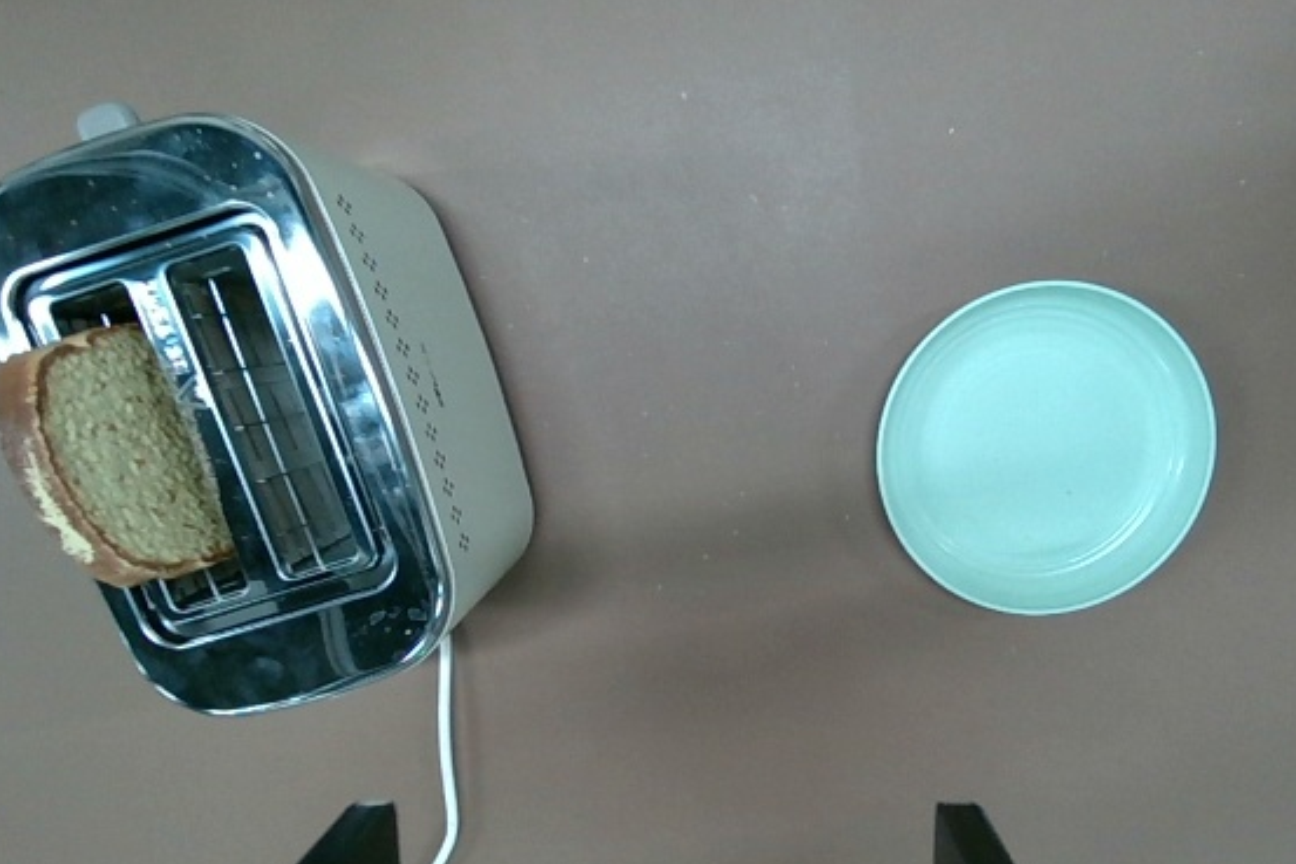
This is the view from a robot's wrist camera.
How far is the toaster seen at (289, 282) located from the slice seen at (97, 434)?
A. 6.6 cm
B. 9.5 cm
B
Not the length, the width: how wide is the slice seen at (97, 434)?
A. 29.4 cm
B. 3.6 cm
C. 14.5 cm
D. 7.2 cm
D
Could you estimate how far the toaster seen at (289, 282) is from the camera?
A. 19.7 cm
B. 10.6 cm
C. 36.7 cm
C
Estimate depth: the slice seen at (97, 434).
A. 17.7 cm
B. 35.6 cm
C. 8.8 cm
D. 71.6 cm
B
